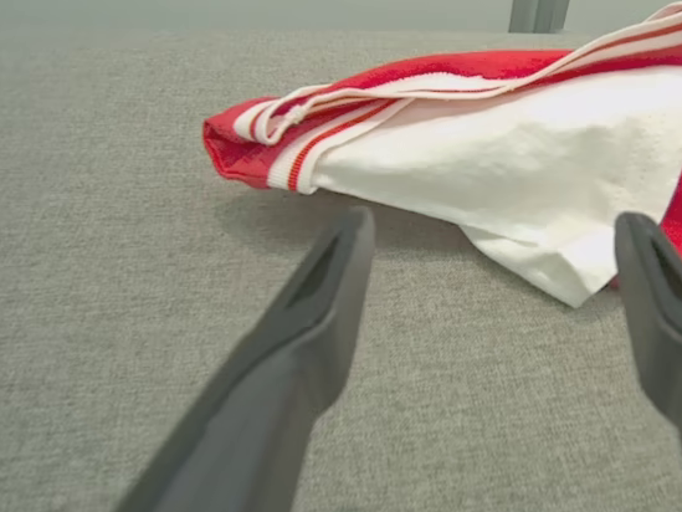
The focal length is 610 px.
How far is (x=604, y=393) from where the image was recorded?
17.6 cm

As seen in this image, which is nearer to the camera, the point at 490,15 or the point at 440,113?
the point at 440,113

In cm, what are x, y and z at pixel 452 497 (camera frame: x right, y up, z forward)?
(2.9, -6.3, 16.0)

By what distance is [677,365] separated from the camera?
74mm

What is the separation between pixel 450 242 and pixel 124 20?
57.1 cm

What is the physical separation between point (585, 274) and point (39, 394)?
0.161m

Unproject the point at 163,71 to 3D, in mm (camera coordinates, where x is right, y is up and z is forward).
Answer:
(-91, 96, 330)

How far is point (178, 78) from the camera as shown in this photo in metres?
0.323

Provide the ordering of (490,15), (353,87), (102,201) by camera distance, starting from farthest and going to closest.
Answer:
(490,15), (102,201), (353,87)

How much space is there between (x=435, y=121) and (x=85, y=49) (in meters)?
0.245

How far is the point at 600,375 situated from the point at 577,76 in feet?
0.329

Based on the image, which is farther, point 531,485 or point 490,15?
point 490,15

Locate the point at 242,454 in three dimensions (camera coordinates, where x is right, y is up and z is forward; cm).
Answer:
(-1.0, -2.1, 7.1)

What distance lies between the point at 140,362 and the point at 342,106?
0.099 m

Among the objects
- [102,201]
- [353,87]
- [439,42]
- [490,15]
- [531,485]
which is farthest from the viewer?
[490,15]

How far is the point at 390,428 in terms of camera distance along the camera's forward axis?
0.174 metres

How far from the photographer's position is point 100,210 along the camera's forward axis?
242mm

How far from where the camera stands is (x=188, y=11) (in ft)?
2.171

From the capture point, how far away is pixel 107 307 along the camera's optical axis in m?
0.208

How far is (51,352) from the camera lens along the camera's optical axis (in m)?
0.198

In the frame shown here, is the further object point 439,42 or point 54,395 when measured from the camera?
point 439,42

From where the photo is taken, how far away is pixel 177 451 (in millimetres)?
71
